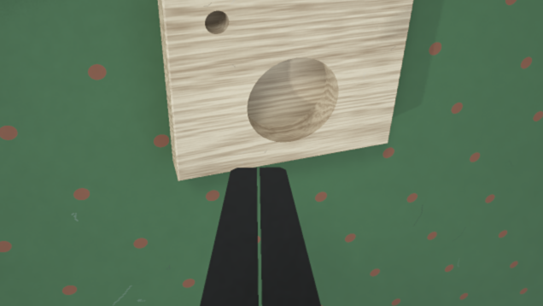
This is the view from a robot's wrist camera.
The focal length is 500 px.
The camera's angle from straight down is 41 degrees.
